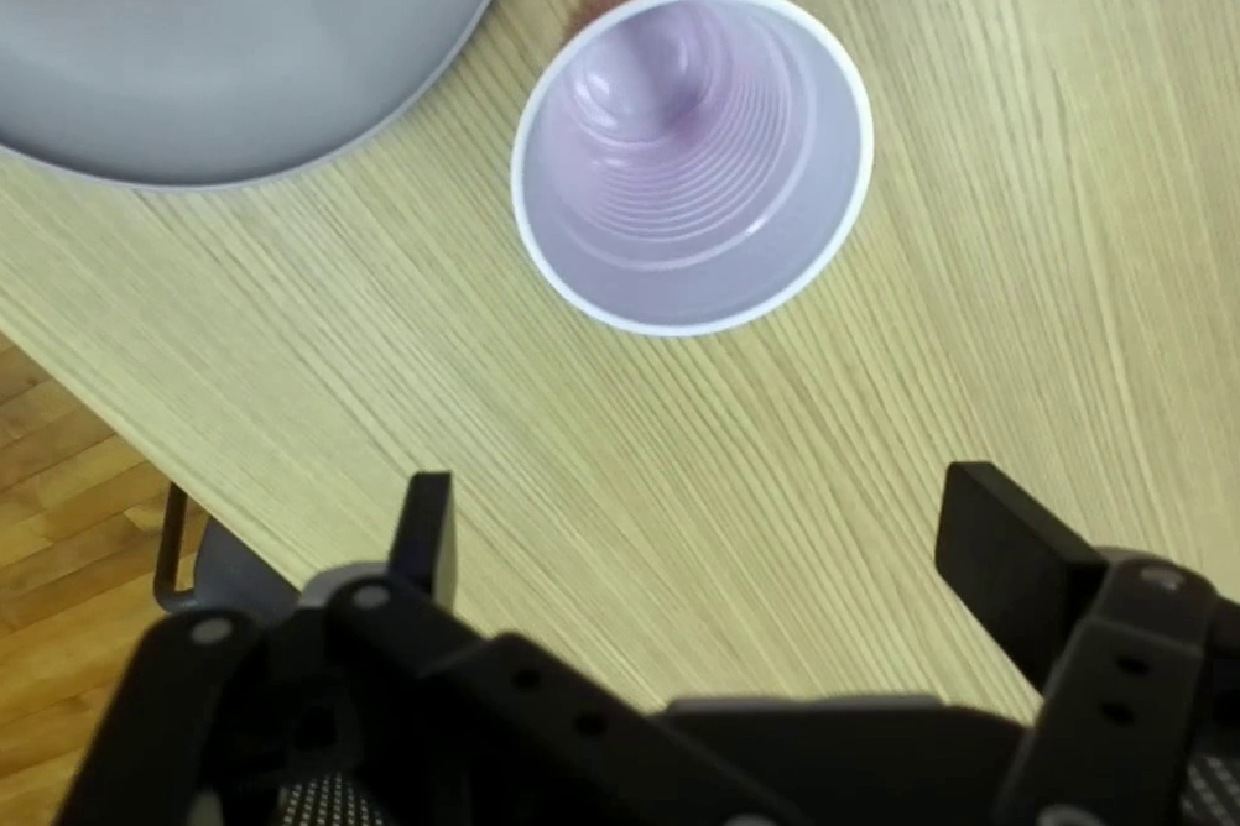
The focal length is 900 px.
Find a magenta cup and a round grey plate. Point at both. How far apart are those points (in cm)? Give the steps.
Magenta cup: at (693, 141), depth ≈ 32.5 cm
Round grey plate: at (159, 76), depth ≈ 32.3 cm
Gap across the image ≈ 19.3 cm
Depth gap = 32.5 − 32.3 = 0.2 cm
Distance = √(gap across the image² + depth gap²) = √(19.3² + 0.2²) = 19.3 cm
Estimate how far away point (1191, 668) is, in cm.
9.1
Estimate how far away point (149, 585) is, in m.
1.464
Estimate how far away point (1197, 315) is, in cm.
39.5
